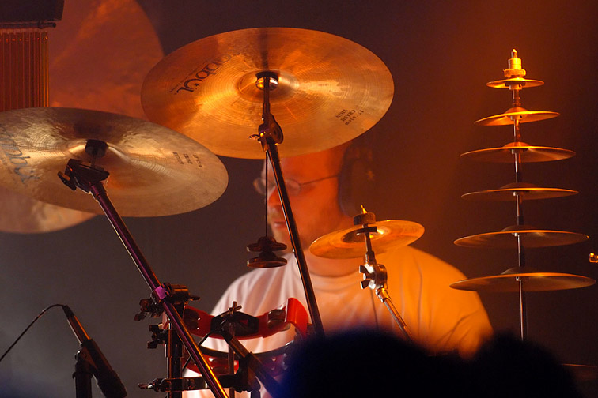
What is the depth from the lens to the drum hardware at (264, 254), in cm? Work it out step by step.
Opposite edges: (246, 248), (286, 248)
Actual size across the line of sight ~ 6.9 cm
Size in the image = 286 - 246 = 40 px
Focal length ~ 4940 px
Distance = focal length * actual size / size in the image = 4940 * 6.9 / 40 = 852.1 cm
